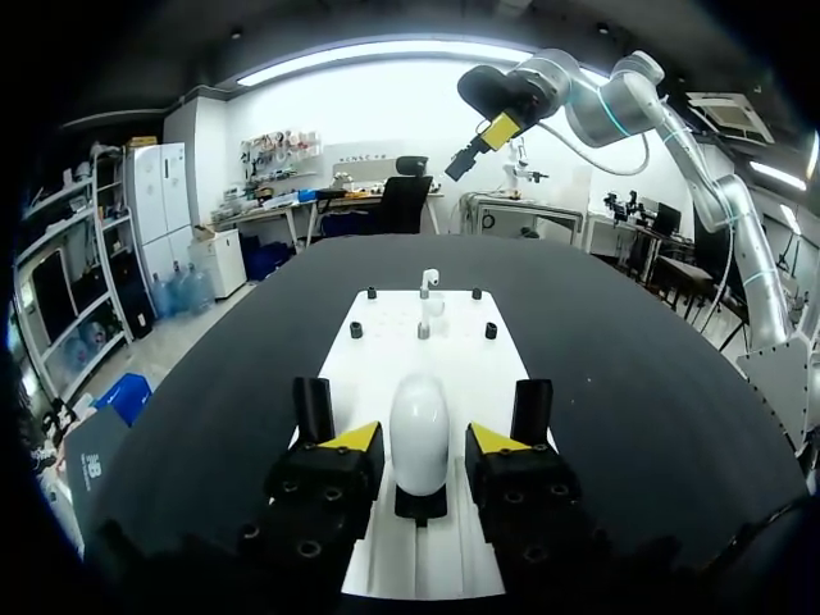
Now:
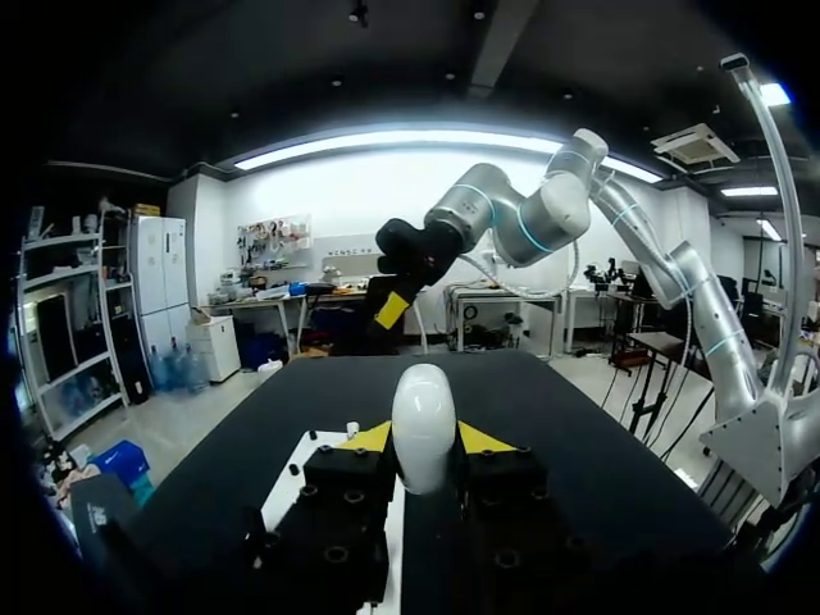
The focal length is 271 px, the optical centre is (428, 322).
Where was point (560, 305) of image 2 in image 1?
[580, 225]
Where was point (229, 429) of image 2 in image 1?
[251, 306]
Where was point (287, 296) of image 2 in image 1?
[296, 203]
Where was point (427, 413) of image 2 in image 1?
moved
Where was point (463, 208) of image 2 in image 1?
[547, 74]
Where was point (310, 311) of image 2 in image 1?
[320, 217]
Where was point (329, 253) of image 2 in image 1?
[341, 159]
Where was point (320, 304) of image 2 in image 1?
[332, 209]
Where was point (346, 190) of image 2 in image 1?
[360, 97]
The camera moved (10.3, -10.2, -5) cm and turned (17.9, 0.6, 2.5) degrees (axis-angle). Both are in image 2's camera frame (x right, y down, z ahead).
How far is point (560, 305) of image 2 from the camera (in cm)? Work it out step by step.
In image 1: (580, 225)
Lens distortion: too large to triangulate
Depth ≈ 238.8 cm
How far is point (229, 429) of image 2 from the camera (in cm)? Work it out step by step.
In image 1: (251, 306)
Lens distortion: too large to triangulate
Depth ≈ 34.9 cm
